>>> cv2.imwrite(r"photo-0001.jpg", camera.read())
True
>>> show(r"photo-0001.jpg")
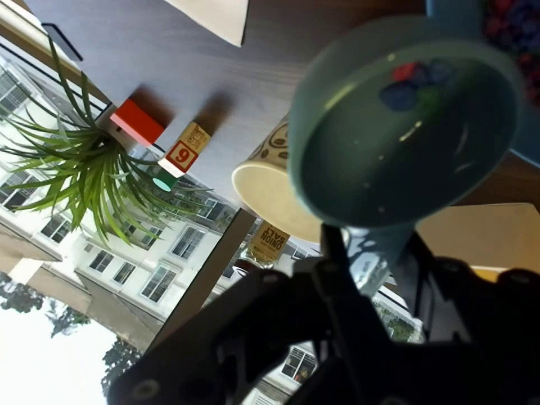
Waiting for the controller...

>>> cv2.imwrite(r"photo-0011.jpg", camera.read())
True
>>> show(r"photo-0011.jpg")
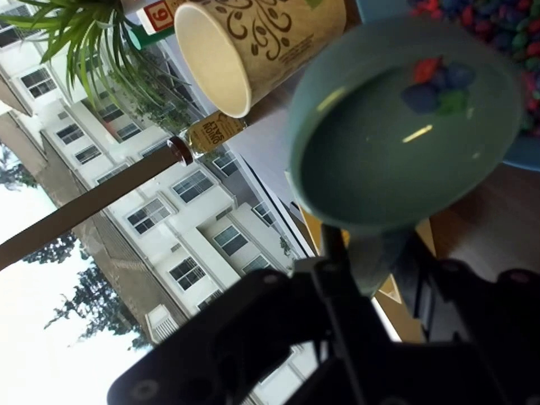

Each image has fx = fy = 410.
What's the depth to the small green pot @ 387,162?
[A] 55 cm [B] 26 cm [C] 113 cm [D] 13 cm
[D]

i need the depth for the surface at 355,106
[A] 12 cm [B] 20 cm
[A]

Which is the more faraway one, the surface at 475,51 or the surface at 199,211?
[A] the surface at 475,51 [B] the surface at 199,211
[B]

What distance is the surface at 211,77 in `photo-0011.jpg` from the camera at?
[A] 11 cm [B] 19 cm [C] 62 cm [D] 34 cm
[D]

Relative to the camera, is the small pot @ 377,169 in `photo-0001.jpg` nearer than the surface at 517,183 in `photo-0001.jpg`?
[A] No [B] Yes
[B]

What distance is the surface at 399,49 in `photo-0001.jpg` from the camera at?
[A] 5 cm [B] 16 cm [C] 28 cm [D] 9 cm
[D]

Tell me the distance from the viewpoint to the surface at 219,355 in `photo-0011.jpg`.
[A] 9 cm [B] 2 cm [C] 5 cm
[A]

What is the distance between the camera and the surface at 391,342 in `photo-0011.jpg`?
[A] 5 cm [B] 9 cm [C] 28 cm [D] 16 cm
[B]

